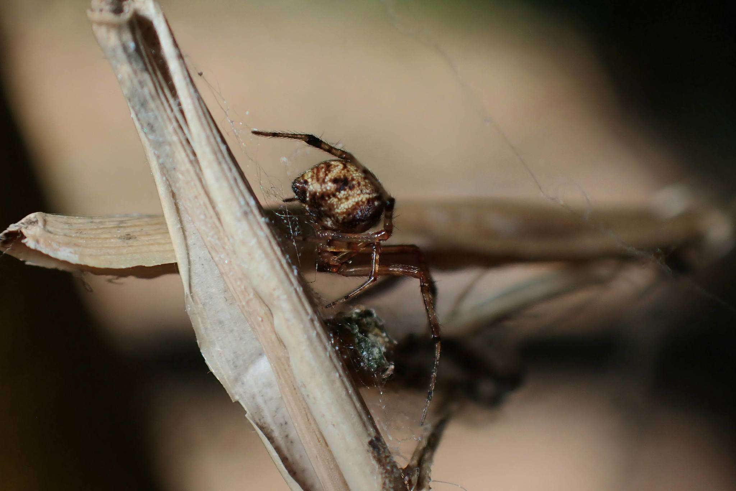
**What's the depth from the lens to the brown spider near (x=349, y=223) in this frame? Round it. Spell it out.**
Two centimetres.

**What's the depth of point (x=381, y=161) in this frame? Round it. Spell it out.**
Three centimetres.

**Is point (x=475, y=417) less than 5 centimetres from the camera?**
Yes.

